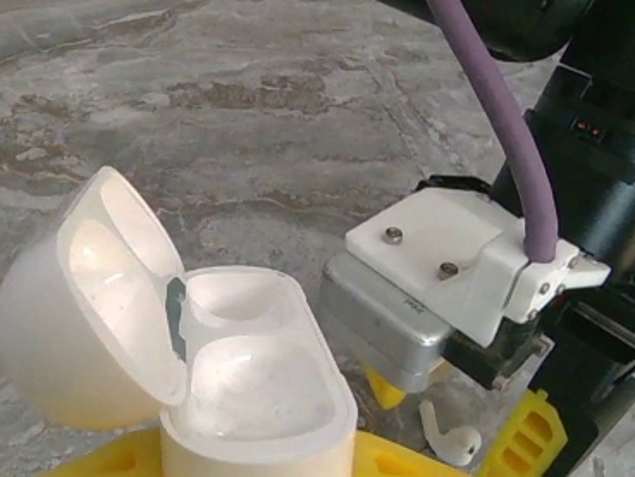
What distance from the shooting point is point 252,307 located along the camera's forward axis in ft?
0.30

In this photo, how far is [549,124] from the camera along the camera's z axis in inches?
9.24

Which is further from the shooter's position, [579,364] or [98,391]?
[579,364]

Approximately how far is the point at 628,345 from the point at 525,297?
0.233ft

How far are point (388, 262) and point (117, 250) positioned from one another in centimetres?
12.6

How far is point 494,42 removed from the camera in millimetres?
223

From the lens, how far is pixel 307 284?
0.35 m

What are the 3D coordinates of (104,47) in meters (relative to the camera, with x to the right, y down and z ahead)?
(-0.140, -0.126, 0.430)

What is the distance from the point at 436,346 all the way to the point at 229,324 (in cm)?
11.1

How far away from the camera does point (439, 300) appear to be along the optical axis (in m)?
0.19

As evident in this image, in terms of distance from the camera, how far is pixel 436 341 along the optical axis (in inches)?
7.19

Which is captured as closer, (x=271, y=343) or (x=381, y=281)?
(x=271, y=343)

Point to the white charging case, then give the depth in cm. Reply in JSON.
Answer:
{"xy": [245, 455], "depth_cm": 6.4}

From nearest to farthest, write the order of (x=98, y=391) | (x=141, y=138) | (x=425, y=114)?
(x=98, y=391), (x=141, y=138), (x=425, y=114)

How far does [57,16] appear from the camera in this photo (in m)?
0.44

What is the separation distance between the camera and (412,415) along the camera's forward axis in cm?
31.8

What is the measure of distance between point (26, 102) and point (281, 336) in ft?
1.13

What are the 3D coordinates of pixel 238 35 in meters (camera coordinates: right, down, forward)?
(-0.058, -0.150, 0.491)
